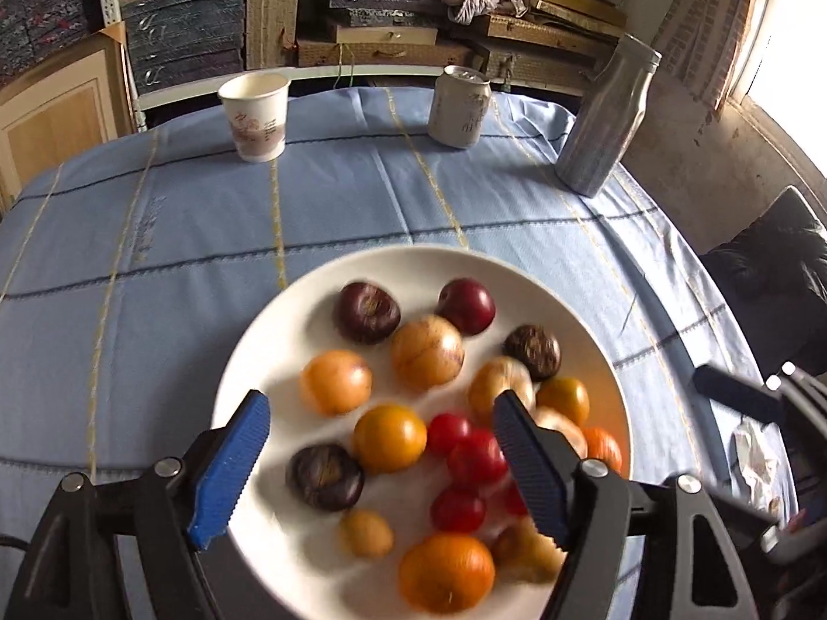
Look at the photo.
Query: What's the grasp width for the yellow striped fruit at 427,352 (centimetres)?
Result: Approximately 4.4 cm
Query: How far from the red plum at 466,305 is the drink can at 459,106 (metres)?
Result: Approximately 0.254 m
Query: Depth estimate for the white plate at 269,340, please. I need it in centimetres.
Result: Approximately 20.5 cm
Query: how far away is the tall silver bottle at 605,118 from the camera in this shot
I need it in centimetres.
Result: Approximately 30.2 cm
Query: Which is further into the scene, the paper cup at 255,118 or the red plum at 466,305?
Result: The paper cup
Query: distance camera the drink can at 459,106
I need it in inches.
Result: Approximately 13.6 in
